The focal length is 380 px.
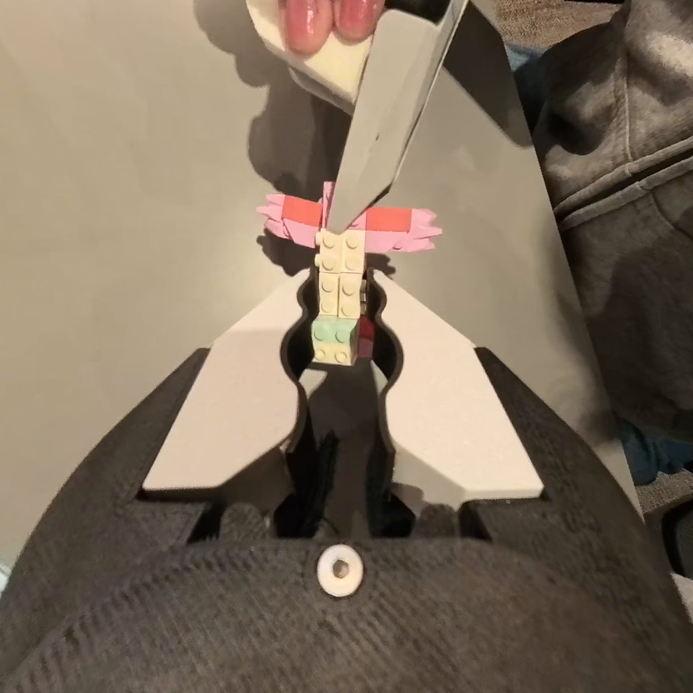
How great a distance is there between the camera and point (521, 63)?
1.010 ft

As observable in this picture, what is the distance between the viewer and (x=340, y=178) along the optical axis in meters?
0.118

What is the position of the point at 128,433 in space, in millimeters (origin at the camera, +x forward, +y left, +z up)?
(75, 42, -16)

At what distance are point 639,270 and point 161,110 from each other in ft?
0.860

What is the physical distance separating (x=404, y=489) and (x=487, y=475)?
16 millimetres

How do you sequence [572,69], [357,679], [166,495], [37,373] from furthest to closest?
[572,69] → [37,373] → [166,495] → [357,679]

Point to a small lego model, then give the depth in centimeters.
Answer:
(340, 251), 13.6 centimeters

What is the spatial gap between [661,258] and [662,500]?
3.470 feet

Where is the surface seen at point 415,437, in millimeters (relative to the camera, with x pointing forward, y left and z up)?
(75, -13, -17)

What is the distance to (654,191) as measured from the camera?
18.2 centimetres

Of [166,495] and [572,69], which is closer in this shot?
[166,495]

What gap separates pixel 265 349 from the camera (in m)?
0.094

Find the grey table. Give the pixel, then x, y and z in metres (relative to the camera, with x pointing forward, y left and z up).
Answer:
(64, 153), at (0.164, 0.128, 0.088)

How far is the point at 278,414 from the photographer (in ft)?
0.258

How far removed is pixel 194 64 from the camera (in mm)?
172

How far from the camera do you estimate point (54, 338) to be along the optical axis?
0.166 metres

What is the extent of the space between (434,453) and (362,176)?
0.086 m

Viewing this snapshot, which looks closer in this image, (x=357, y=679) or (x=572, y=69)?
(x=357, y=679)

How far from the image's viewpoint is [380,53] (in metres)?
0.093
